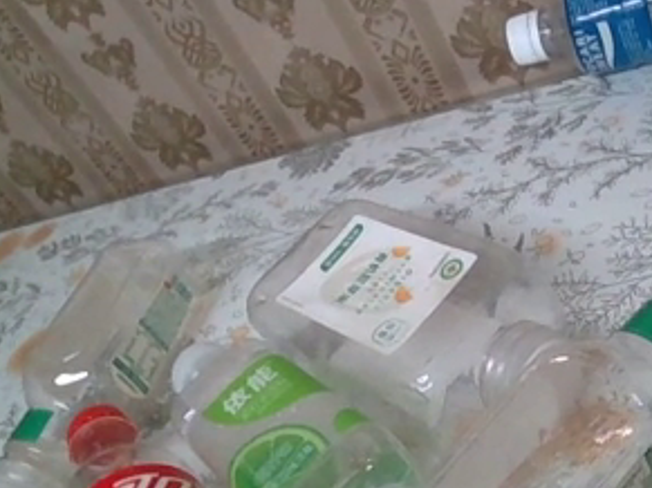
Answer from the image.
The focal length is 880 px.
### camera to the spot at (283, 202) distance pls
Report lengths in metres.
About 0.595 m.

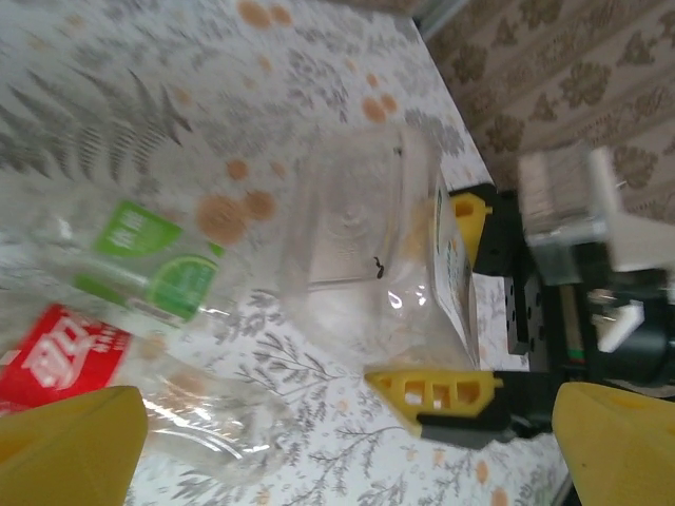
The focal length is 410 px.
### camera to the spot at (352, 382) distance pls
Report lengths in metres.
About 0.377 m.

